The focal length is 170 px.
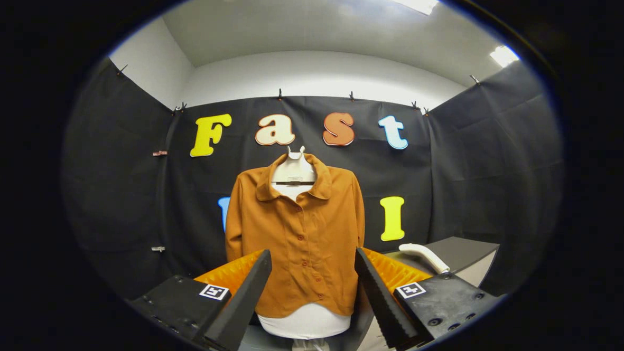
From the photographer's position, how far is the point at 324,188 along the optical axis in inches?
20.34

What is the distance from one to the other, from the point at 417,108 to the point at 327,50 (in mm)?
1246

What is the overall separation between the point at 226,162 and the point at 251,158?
15.6 centimetres

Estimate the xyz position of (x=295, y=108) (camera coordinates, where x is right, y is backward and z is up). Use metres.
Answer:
(-0.109, -1.060, 0.508)

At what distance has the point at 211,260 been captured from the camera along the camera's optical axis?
2.563 feet

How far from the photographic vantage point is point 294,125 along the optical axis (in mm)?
1023

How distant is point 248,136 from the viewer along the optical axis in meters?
0.970

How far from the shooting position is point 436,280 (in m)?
0.060

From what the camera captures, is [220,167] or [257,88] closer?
[220,167]

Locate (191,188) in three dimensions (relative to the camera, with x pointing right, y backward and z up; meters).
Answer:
(-0.713, -0.843, -0.086)

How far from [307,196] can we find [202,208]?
71.3 cm

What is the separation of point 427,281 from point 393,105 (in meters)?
1.385

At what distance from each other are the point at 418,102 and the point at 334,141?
1.036 metres

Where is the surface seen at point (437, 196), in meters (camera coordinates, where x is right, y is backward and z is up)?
(0.886, -0.984, -0.167)

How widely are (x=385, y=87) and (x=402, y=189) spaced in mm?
1059

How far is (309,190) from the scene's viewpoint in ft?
1.672

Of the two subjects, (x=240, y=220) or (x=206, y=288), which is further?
(x=240, y=220)

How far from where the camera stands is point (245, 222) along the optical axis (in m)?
0.480

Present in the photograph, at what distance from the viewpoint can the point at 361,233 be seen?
49.1 centimetres

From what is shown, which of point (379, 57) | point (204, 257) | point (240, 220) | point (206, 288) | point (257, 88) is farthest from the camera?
point (379, 57)

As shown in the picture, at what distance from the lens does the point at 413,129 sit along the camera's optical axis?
1087 mm

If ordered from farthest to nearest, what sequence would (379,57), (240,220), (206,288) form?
(379,57) → (240,220) → (206,288)

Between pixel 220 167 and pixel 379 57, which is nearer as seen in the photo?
pixel 220 167
